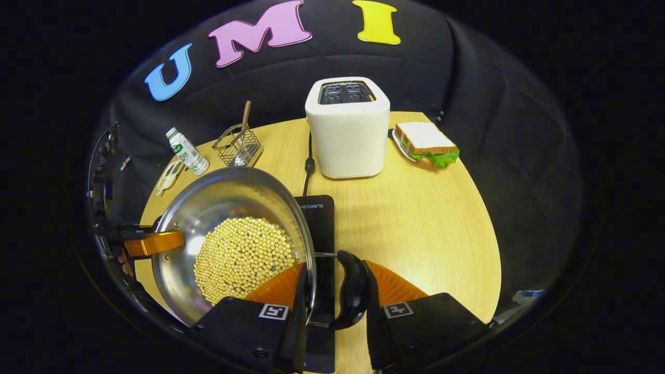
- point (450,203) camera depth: 25.1 centimetres
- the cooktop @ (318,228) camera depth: 21.5 centimetres
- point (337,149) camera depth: 24.9 centimetres
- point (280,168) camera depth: 37.6 centimetres
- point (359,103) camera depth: 19.1 centimetres
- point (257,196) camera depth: 20.1 centimetres
